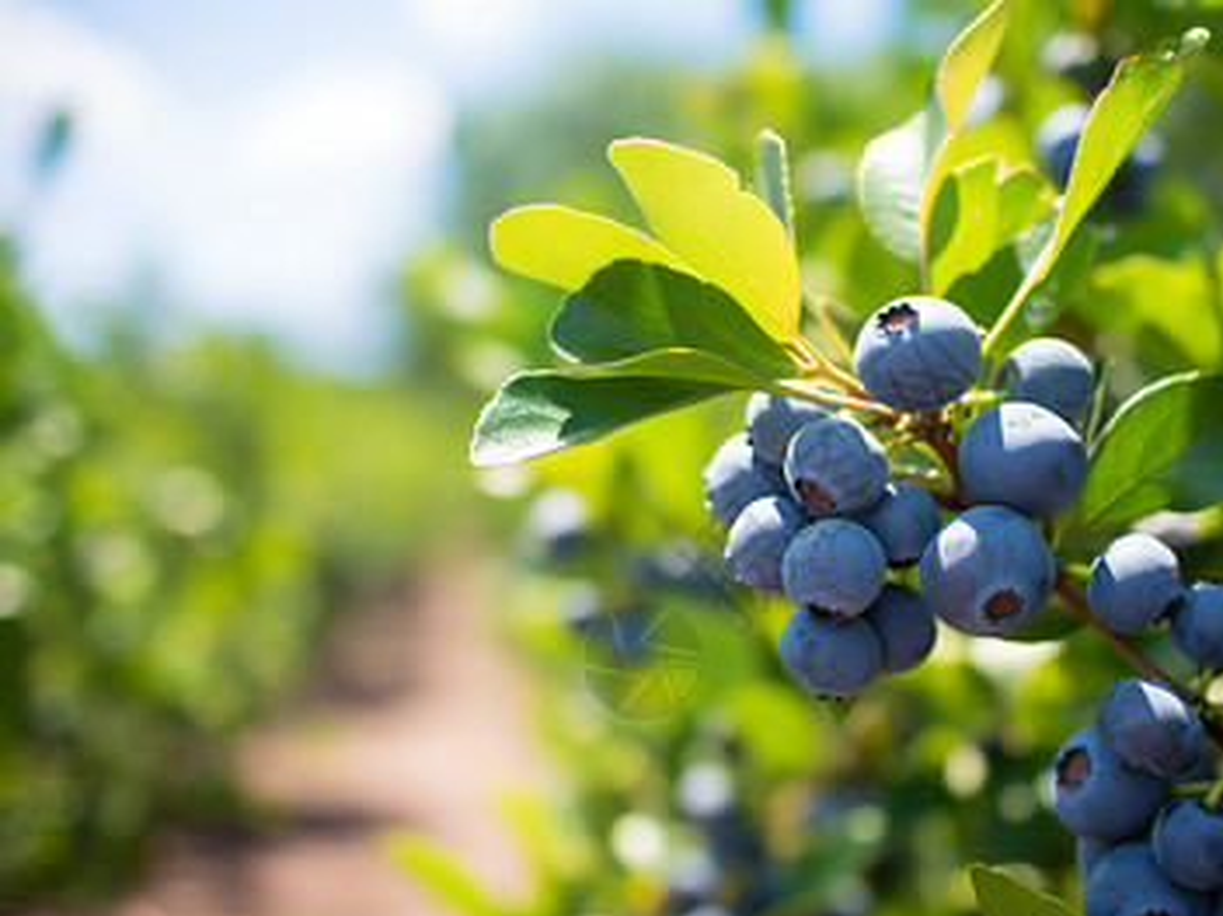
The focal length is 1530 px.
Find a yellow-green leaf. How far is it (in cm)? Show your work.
Location: (716, 228)
Edge pixels: (628, 141), (799, 322)
Apparent size = √((799 − 628)² + (322 − 141)²) = 249 px
True size ≈ 3.1 cm
Distance = focal length × true size ÷ apparent size = 1530 × 3.1 ÷ 249 = 19.0 cm
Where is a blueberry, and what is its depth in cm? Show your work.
Location: (987, 572)
Edge pixels: (925, 590), (1050, 552)
Apparent size = √((1050 − 925)² + (590 − 552)²) = 131 px
True size ≈ 1.5 cm
Distance = focal length × true size ÷ apparent size = 1530 × 1.5 ÷ 131 = 17.5 cm
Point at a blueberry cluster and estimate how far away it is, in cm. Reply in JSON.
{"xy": [1207, 834], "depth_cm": 18.2}
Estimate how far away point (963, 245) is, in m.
0.22
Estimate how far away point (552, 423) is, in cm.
18.8
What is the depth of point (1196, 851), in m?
0.18
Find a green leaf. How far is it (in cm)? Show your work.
Location: (1106, 154)
Edge pixels: (987, 353), (1196, 29)
Apparent size = √((1196 − 987)² + (353 − 29)²) = 386 px
True size ≈ 4.6 cm
Distance = focal length × true size ÷ apparent size = 1530 × 4.6 ÷ 386 = 18.2 cm
